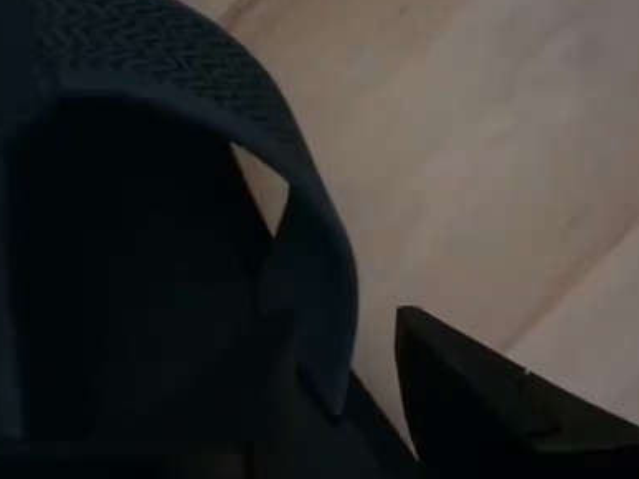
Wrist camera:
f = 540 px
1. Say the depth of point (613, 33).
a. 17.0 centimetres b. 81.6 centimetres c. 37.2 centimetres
a.
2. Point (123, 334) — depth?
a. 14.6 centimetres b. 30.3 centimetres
a.
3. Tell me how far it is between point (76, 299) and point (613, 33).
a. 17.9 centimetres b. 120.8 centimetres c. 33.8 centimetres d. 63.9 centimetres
a.
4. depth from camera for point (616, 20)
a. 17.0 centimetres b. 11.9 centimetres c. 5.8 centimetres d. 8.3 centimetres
a.
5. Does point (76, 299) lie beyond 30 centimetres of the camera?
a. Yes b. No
b.
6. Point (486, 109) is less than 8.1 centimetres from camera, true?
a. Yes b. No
b.
